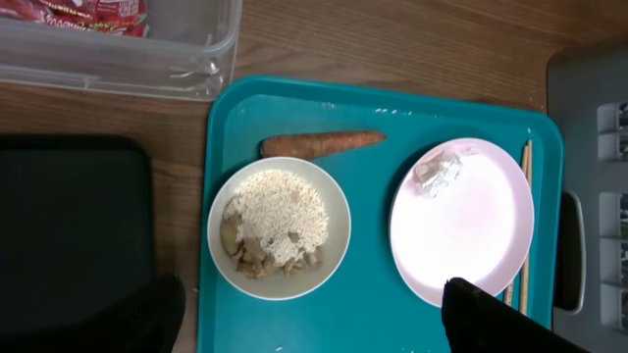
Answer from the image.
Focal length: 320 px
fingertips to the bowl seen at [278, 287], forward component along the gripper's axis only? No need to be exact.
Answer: The bowl seen at [278, 287] is 134 millimeters ahead.
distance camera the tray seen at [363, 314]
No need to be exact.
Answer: 337 millimeters.
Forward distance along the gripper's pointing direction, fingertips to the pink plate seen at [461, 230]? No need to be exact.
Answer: About 228 millimeters along the axis.
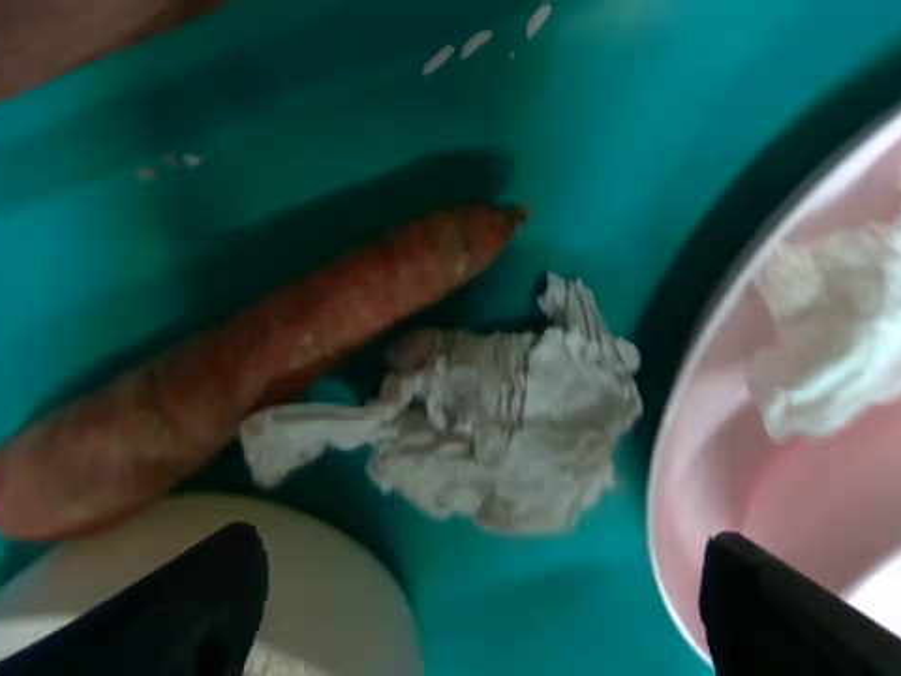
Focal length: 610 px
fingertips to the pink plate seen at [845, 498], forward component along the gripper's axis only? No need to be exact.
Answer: The pink plate is 15 millimeters ahead.
